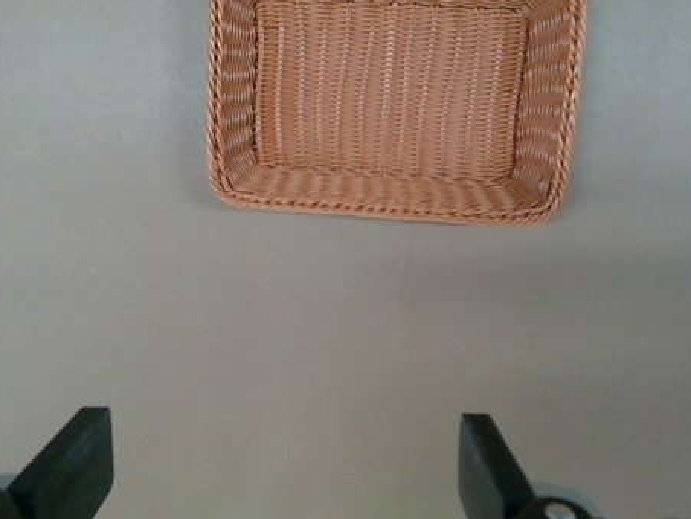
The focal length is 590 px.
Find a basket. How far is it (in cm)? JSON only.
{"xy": [391, 81], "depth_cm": 60.7}
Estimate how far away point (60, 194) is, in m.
0.645
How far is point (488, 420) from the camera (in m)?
0.144
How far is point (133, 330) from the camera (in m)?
0.669
